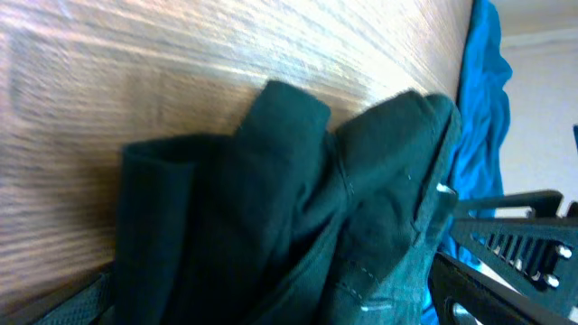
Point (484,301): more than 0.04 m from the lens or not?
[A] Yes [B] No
[A]
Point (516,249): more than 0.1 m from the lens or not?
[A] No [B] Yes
[B]
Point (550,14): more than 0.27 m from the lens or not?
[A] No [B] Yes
[B]
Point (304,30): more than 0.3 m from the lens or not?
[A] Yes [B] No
[B]
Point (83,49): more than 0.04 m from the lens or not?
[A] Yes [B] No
[A]
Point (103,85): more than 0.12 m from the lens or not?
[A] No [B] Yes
[A]
